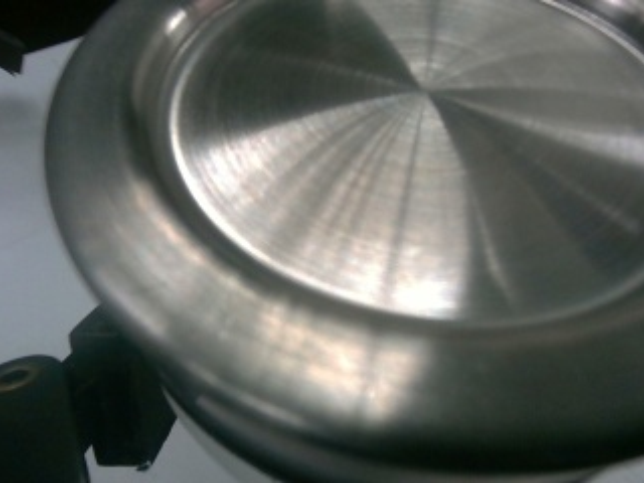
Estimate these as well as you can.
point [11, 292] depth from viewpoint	0.239 meters.
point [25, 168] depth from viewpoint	0.311 meters.
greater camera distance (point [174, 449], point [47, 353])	Point [47, 353].
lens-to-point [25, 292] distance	0.238 meters.
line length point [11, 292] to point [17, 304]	0.011 meters.
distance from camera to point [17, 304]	0.233 meters.
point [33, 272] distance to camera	0.247 meters.
